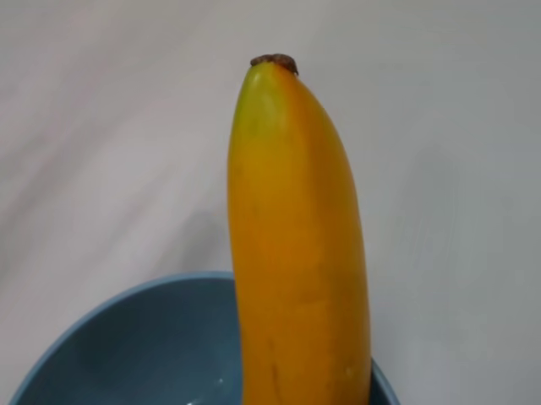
What's the range from the camera to the surface at (x=166, y=74)? No need to be exact.

40 centimeters

Say the depth of the surface at (x=500, y=221). No need to be exact.

29 centimeters

Work out how far the surface at (x=166, y=74) is from the surface at (x=74, y=130). No need to be exact.

8 centimeters

